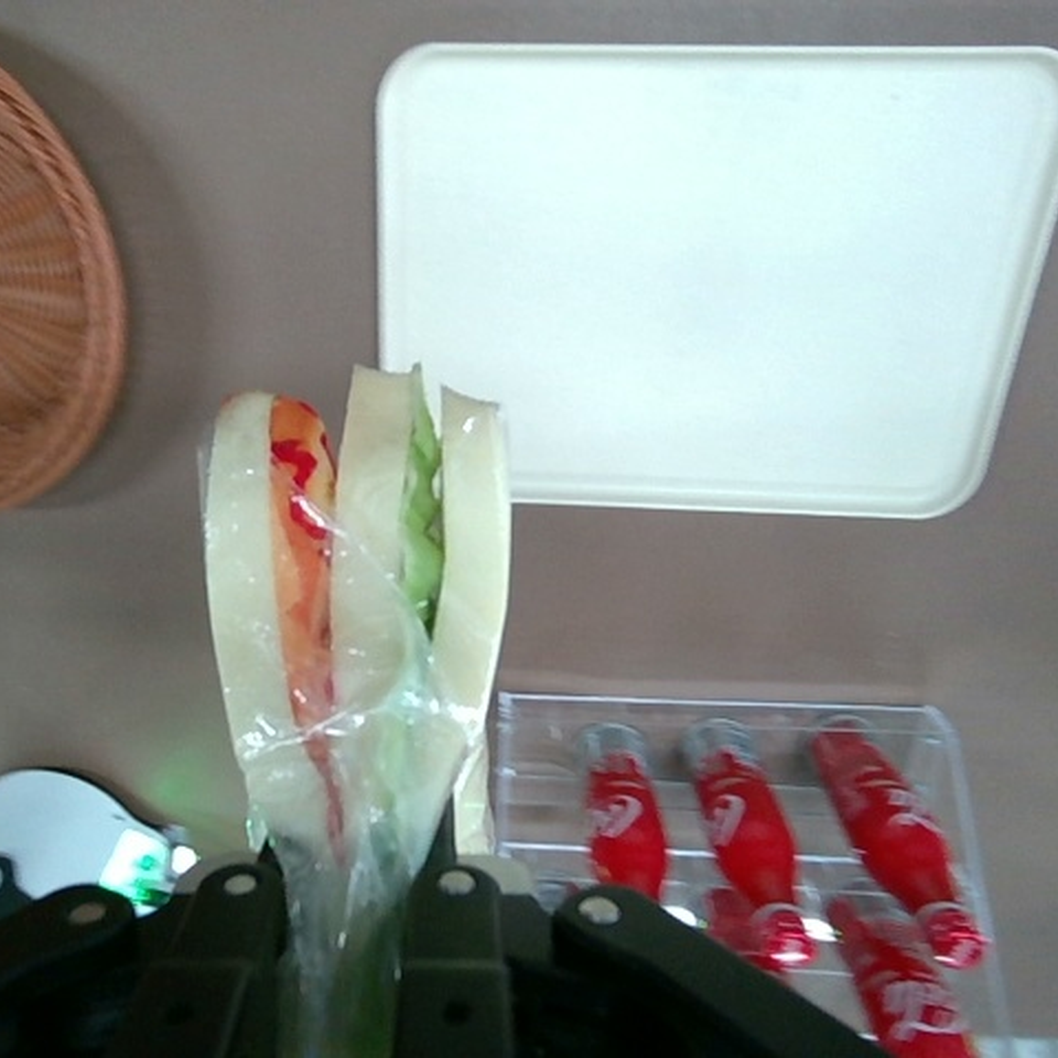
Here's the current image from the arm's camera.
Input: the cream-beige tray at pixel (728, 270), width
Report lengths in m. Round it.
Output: 0.27 metres
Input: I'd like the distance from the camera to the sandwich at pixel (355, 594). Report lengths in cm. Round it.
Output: 14 centimetres
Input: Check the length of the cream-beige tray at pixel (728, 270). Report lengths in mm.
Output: 387 millimetres
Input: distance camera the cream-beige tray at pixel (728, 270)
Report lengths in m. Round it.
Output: 0.50 metres
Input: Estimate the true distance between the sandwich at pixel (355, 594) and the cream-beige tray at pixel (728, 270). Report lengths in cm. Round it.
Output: 44 centimetres
